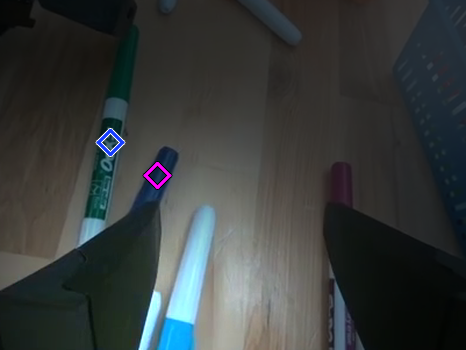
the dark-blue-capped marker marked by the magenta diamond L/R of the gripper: left
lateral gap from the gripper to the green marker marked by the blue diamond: left by 56 millimetres
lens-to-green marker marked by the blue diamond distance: 177 millimetres
